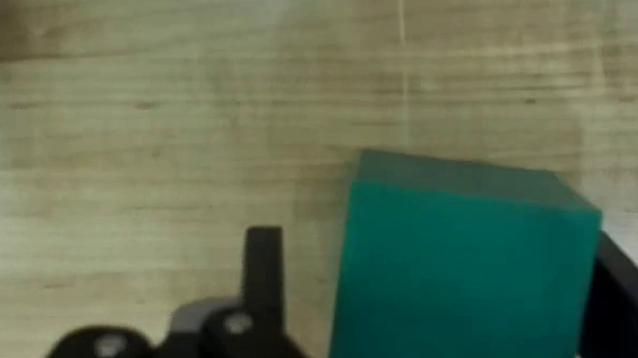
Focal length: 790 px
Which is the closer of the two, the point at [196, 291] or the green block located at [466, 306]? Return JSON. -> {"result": "green block located at [466, 306]"}
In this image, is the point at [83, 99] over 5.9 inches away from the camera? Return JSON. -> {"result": true}
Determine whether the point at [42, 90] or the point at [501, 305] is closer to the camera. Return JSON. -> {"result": "point at [501, 305]"}
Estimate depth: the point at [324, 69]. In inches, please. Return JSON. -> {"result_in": 7}
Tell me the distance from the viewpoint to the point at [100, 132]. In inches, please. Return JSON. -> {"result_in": 8}
